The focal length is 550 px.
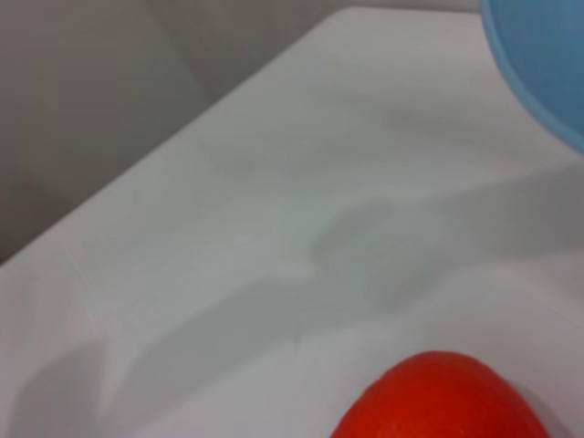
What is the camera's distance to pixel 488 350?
0.837 feet

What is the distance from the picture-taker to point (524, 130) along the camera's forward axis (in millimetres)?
339

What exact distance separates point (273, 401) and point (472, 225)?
142mm

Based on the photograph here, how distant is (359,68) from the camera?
47.7cm

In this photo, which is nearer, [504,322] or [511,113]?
[504,322]

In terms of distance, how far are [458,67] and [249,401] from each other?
285mm

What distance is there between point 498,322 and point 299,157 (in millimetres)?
207

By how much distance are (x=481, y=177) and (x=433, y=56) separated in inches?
6.27

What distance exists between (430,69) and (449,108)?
2.30 inches

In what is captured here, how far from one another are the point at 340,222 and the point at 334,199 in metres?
0.023

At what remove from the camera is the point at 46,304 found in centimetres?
43.4

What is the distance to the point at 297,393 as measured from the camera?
287mm

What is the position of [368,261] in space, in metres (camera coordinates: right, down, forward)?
(0.041, 0.024, 0.321)

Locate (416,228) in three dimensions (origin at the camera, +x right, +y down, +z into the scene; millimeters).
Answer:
(69, 5, 320)

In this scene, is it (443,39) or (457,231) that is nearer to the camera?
(457,231)

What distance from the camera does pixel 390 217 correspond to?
0.335 metres

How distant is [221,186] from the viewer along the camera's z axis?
44.2cm

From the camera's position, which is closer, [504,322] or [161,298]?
[504,322]

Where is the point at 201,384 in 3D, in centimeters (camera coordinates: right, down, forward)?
(-5.5, 9.4, 31.7)

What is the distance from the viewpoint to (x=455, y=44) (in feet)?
1.456

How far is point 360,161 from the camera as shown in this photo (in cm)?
38.4
